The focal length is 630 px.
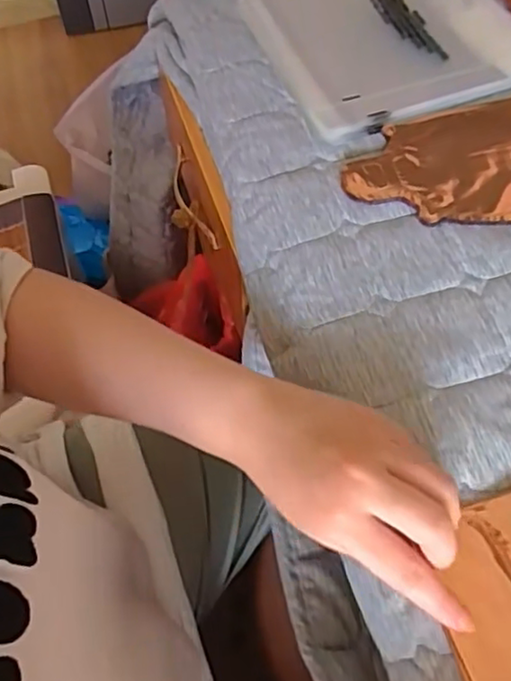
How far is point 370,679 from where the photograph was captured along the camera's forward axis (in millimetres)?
486

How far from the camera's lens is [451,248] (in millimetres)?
453

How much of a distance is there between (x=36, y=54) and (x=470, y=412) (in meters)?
1.417

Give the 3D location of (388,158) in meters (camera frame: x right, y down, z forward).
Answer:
(0.102, -0.144, 0.478)

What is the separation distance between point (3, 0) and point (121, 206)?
3.250ft

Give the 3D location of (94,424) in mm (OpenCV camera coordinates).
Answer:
(-162, 77, 631)

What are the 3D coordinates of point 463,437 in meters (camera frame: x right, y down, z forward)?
(0.123, 0.054, 0.397)

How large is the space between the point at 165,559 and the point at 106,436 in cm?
13.1

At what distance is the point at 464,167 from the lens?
47.7 cm

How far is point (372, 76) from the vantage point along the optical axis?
1.673 ft

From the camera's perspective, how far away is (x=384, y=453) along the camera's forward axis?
352 mm

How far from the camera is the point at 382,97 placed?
0.501 metres

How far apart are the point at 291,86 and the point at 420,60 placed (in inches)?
4.52

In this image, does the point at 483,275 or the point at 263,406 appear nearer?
the point at 263,406

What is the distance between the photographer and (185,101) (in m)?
0.548

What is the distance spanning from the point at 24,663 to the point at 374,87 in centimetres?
45.6

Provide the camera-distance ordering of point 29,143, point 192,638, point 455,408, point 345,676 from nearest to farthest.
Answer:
point 455,408, point 345,676, point 192,638, point 29,143

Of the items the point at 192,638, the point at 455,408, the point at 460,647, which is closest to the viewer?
the point at 460,647

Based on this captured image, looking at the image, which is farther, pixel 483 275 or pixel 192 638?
pixel 192 638

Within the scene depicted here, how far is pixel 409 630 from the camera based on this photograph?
0.377m

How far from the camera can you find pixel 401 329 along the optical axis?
428 millimetres

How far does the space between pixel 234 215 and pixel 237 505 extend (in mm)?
281

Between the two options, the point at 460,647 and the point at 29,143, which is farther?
the point at 29,143
